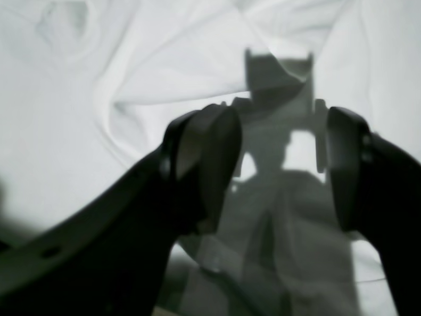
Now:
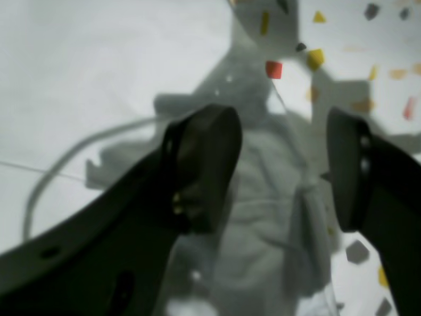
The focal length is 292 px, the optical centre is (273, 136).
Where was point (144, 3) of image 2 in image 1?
out of view
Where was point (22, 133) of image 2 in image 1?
out of view
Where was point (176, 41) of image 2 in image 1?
out of view
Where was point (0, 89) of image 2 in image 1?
out of view
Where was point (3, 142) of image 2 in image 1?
out of view
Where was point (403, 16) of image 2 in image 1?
out of view
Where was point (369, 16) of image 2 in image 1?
out of view
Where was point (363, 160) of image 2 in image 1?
on the gripper
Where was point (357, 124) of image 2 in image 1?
on the gripper
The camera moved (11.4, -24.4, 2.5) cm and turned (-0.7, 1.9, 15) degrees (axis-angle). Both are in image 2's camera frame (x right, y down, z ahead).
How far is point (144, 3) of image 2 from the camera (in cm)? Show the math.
Same point in image 1: out of view, so can't triangulate
Depth ~ 14.6 cm
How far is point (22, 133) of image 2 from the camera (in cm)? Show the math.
Same point in image 1: out of view, so can't triangulate
Depth ~ 13.9 cm
